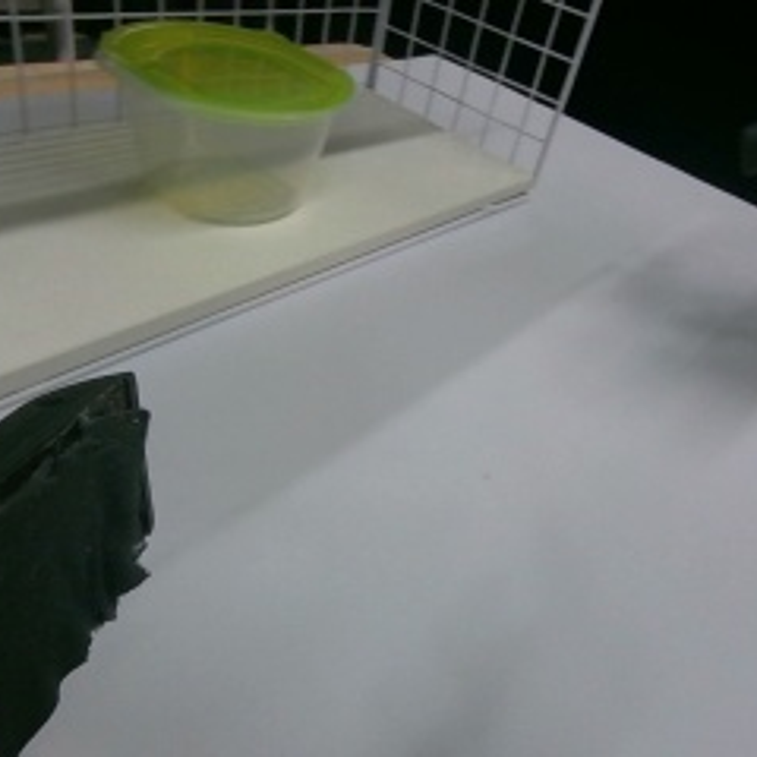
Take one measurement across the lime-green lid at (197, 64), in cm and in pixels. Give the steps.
Actual span: about 10.8 cm
Edges: (104, 49), (352, 91)
Apparent span = sqrt((352 - 104)^2 + (91 - 49)^2) = 252 px
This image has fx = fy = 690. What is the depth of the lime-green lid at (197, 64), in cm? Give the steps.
Depth = focal length * actual span / apparent span = 690 * 10.8 / 252 = 29.6 cm
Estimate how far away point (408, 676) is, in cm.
19.0
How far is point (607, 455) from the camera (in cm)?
28.3
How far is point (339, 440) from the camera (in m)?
0.25
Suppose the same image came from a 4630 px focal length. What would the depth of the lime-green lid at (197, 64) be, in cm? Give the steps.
Depth = focal length * actual span / apparent span = 4630 * 10.8 / 252 = 198.4 cm
